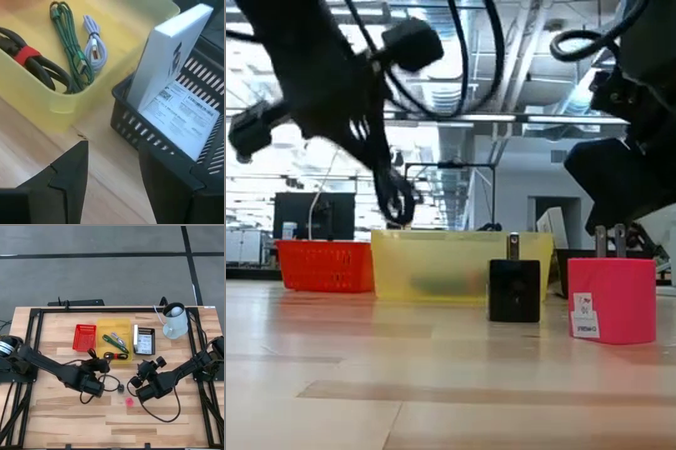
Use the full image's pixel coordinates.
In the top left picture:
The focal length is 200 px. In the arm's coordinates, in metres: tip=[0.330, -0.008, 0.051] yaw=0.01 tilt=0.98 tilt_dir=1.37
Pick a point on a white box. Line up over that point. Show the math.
White box: at (160, 59)
Where the gripper would land: (81, 183)
Error right in the picture ≈ 0.038 m
Error up in the picture ≈ 0.075 m
Picture right, in the arm's axes = (cos(yaw), sin(yaw)) = (cos(0.01), sin(0.01)) = (1.000, 0.010)
Picture up, in the arm's axes = (-sin(yaw), cos(yaw)) = (-0.010, 1.000)
Move = error right × picture right + error up × picture up = 0.038 × (1.000, 0.010) + 0.075 × (-0.010, 1.000) = (0.037, 0.075) m
Goal = tip + move = (0.330, -0.008) + (0.037, 0.075) = (0.367, 0.067) m
Length of the move = √(0.037² + 0.075²) = 0.084 m
Lined up before the move (within 0.02 m)? 0.084 ≥ 0.02, so no
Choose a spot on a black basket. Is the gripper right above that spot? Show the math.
Black basket: at (188, 134)
Where the gripper would land: (81, 183)
Error right in the picture ≈ 0.109 m
Error up in the picture ≈ 0.055 m
Picture right, in the arm's axes = (cos(yaw), sin(yaw)) = (cos(0.01), sin(0.01)) = (1.000, 0.010)
Picture up, in the arm's axes = (-sin(yaw), cos(yaw)) = (-0.010, 1.000)
Move = error right × picture right + error up × picture up = 0.109 × (1.000, 0.010) + 0.055 × (-0.010, 1.000) = (0.108, 0.056) m
Goal = tip + move = (0.330, -0.008) + (0.108, 0.056) = (0.438, 0.048) m
Length of the move = √(0.108² + 0.056²) = 0.122 m
Lined up (within 0.02 m)? 0.122 ≥ 0.02, so no
